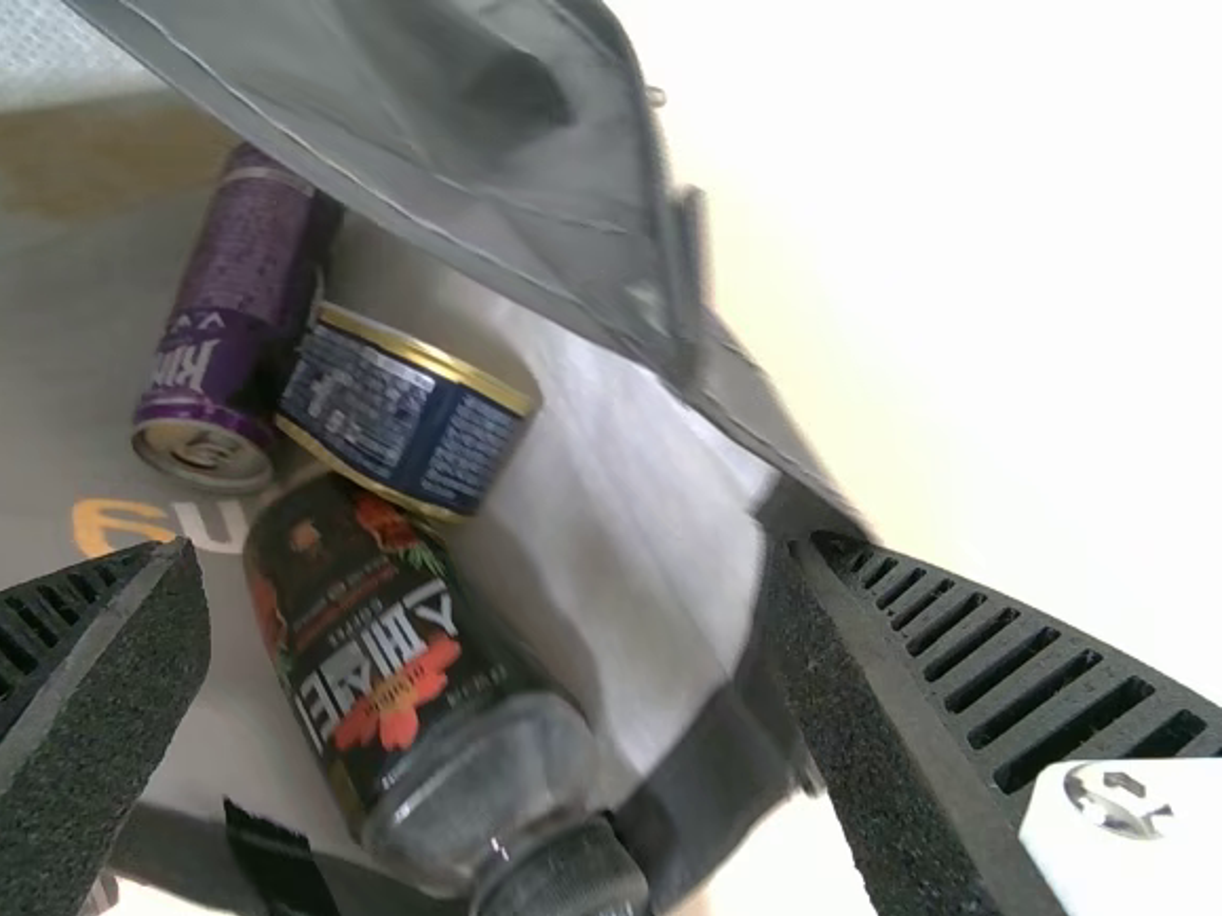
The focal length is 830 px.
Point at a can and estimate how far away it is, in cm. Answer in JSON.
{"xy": [404, 416], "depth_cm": 25.3}
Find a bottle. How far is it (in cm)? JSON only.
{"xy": [450, 748], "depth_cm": 21.9}
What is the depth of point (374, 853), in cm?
22.1
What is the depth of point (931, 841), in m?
0.068
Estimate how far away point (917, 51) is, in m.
0.305
